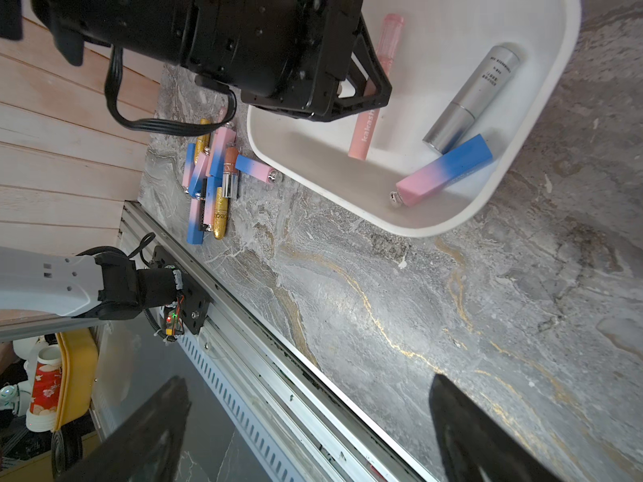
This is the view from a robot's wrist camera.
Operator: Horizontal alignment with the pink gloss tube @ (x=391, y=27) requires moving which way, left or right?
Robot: Right.
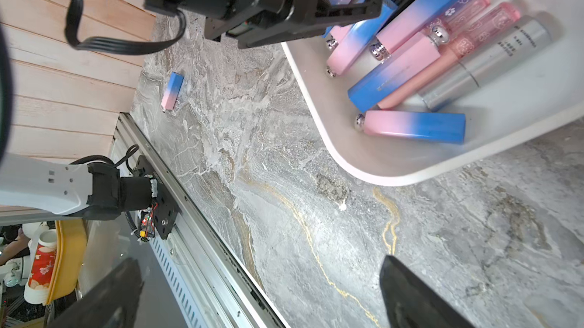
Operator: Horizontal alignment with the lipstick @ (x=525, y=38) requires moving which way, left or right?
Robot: Right.
